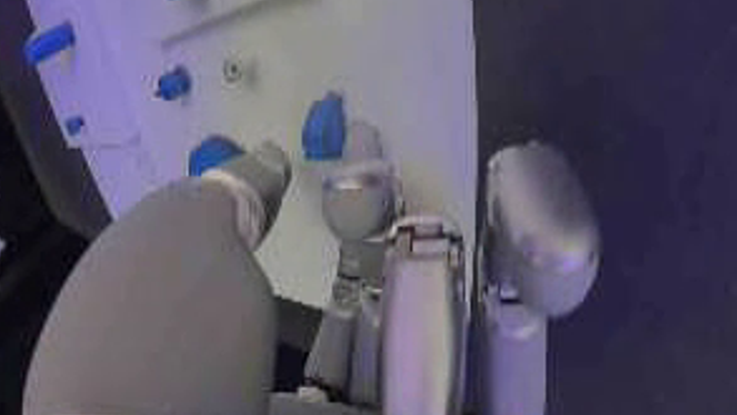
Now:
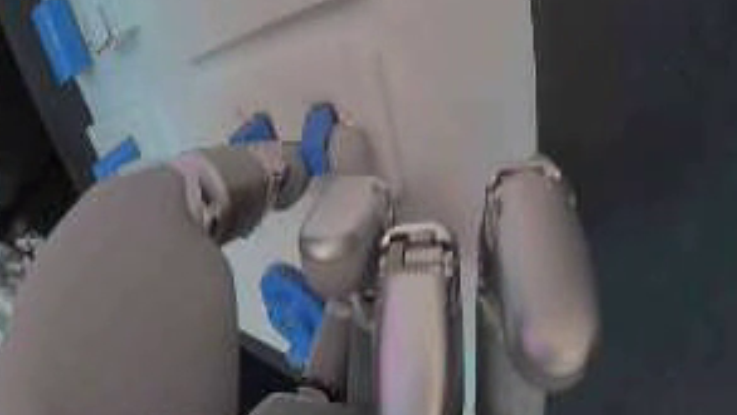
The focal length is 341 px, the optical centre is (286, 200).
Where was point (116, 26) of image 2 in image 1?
out of view
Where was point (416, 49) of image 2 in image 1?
out of view
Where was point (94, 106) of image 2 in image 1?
[35, 2]
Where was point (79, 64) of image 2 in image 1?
out of view
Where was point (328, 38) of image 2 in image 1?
out of view
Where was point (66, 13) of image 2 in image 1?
out of view
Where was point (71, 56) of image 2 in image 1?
out of view
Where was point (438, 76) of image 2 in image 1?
out of view
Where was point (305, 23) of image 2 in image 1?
out of view
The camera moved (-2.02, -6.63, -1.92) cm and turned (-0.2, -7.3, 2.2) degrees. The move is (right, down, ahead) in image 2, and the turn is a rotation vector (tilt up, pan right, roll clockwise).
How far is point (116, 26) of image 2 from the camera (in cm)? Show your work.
In image 1: out of view, so can't triangulate
Depth by eye ≈ 18.8 cm
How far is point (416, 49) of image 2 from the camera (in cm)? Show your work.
In image 1: out of view, so can't triangulate
Depth by eye ≈ 10.7 cm
